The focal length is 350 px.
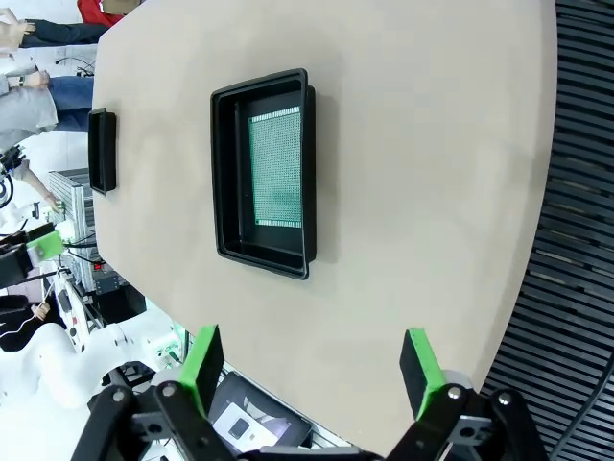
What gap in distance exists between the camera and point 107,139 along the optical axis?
609mm

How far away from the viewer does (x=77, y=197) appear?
151.5cm

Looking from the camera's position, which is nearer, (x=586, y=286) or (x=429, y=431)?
(x=429, y=431)

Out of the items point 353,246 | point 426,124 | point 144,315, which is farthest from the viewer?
point 144,315

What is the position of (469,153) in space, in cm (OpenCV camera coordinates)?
(12.1, -6.4, 23.1)

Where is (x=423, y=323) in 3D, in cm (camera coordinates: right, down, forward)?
(10.1, 7.3, 28.1)

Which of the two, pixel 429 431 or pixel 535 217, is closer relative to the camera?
pixel 429 431

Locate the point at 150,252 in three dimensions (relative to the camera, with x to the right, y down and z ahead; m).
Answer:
(-0.292, 0.024, 0.592)

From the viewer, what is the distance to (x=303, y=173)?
0.30 m

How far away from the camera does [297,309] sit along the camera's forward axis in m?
0.37

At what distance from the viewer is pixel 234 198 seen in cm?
39.4

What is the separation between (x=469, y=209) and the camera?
240 millimetres

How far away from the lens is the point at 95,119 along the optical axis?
0.67 meters

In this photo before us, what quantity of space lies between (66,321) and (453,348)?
270.7 cm

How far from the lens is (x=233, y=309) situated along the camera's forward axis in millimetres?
451

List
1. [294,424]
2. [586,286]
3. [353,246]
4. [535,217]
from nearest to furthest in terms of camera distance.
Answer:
[586,286], [535,217], [353,246], [294,424]

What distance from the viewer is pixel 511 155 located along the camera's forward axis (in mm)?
211

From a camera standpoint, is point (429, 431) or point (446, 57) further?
point (446, 57)

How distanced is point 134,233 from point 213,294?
27.7 centimetres

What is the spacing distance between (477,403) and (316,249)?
25.9 cm

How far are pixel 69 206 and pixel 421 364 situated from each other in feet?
6.69

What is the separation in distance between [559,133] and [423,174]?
114 mm

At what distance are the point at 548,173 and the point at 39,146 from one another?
3572mm
